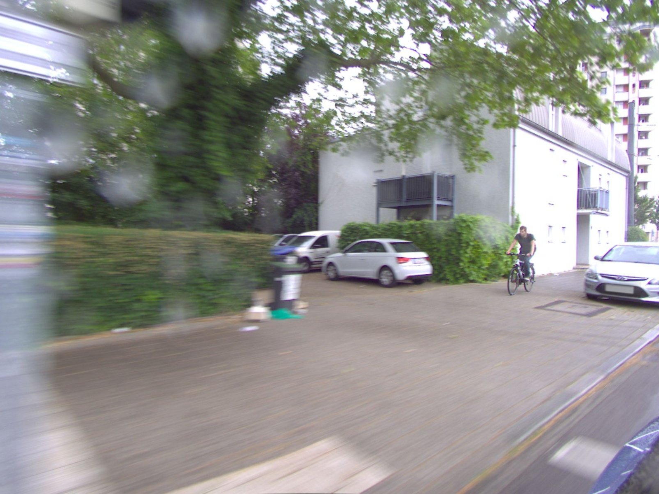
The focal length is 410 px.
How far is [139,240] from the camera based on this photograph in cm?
596

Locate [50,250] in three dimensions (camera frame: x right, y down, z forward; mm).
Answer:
(-3645, 42, 5168)

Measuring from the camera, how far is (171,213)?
25.5 feet

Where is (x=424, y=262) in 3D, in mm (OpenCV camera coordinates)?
(2829, 442, 12450)

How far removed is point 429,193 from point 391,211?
335 cm

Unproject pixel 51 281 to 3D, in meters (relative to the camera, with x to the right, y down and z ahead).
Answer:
(-3.57, 0.42, 5.10)

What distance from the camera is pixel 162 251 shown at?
6190 mm

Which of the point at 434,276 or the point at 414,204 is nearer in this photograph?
the point at 434,276

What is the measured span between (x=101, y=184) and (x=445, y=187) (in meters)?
16.2

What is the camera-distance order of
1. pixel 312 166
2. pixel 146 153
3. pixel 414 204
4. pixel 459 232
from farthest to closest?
pixel 312 166
pixel 414 204
pixel 459 232
pixel 146 153

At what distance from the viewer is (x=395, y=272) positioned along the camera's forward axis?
39.5 ft

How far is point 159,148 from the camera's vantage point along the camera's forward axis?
721 cm

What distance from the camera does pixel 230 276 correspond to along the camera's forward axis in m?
7.11

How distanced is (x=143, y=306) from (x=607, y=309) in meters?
9.12

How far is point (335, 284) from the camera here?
12710 millimetres

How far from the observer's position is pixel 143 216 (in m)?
7.47

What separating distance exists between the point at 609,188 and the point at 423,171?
9971 mm

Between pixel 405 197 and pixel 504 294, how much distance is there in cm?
684

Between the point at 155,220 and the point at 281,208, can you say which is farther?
the point at 281,208

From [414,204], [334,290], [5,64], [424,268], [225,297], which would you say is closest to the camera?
[5,64]

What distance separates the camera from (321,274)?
1568cm

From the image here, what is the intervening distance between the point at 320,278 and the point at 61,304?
9787 mm
